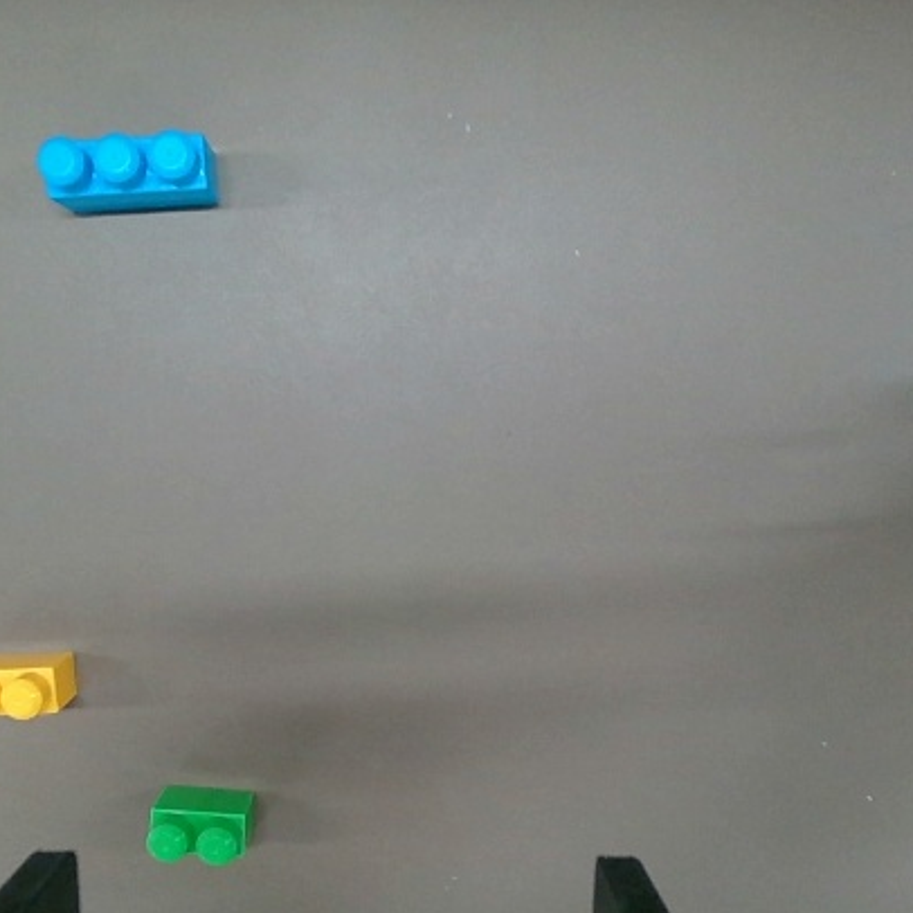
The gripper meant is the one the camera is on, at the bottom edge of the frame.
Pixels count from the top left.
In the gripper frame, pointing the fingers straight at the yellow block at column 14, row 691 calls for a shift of 0.230 m to the left and 0.063 m down.
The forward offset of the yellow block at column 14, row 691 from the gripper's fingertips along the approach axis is 0.377 m.
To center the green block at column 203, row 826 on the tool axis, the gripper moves 0.117 m to the left and 0.157 m down.
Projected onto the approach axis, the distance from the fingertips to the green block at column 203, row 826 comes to 0.393 m.
